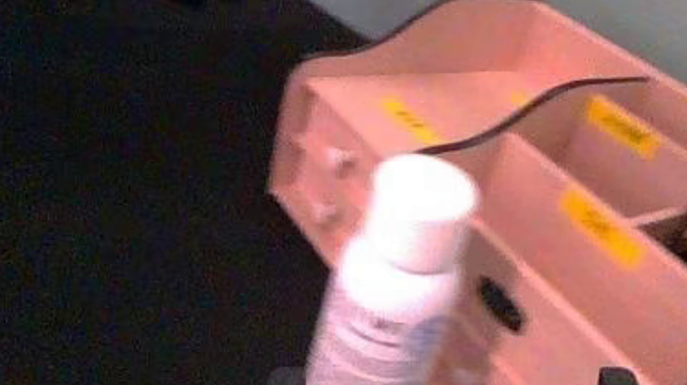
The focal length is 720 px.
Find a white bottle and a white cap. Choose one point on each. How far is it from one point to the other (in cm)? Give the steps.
White bottle: at (392, 290), depth ≈ 23.6 cm
White cap: at (425, 198), depth ≈ 23.1 cm
Difference across the image ≈ 3.2 cm
Depth difference = 23.6 - 23.1 = 0.5 cm
Straight-line distance = √(difference across the image² + depth difference²) = √(3.2² + 0.5²) = 3.2 cm
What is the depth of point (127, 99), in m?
0.52
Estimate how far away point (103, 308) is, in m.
0.34
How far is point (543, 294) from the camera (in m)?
0.29
